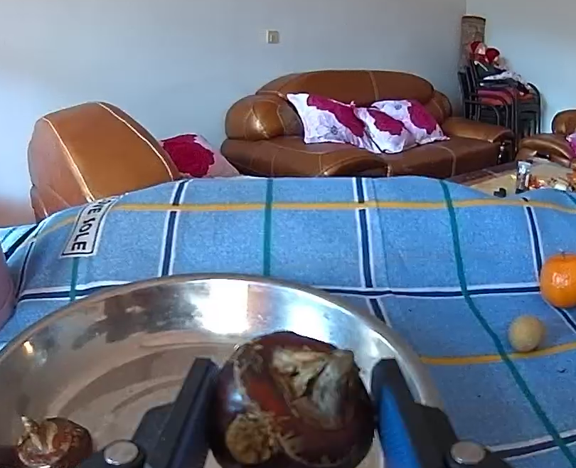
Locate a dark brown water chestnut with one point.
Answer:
(291, 427)

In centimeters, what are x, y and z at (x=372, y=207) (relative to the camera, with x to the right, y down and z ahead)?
(7.0, -2.2, 35.7)

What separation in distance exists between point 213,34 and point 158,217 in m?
2.459

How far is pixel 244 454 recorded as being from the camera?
0.089m

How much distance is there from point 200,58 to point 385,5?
5.816 ft

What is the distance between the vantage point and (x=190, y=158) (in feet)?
6.227

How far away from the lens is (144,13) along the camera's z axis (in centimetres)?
215.1

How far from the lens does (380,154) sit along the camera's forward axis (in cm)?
238.9

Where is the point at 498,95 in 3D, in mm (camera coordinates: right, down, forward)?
(1865, -1263, 3441)

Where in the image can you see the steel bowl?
(137, 323)

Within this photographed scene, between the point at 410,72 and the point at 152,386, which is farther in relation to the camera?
the point at 410,72

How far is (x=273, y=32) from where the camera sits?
8.862 feet

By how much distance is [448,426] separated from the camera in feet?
0.263

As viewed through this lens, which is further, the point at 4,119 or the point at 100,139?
the point at 4,119

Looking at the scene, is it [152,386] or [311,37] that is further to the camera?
[311,37]

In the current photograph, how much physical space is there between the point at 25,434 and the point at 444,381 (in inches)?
9.00

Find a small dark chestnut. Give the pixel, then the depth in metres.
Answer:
[50,444], 0.162 metres

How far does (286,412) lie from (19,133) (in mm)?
2375

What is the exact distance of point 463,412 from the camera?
20.7cm

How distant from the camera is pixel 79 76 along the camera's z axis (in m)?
2.042
